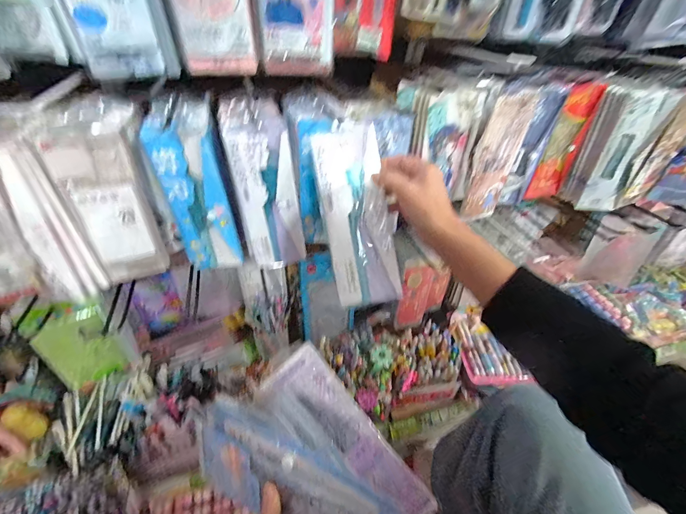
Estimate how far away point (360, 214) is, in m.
0.392
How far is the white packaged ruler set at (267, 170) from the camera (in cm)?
44.7
